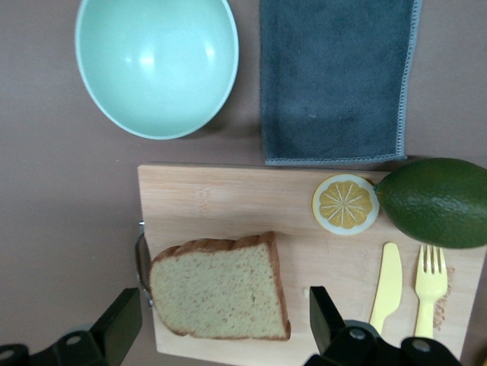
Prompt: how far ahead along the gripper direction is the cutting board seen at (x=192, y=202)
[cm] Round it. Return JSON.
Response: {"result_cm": 14}

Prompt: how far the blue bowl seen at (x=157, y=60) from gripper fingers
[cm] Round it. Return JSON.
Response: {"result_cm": 21}

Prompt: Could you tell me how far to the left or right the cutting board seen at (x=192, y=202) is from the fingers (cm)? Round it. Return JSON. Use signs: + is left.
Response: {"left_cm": 4}

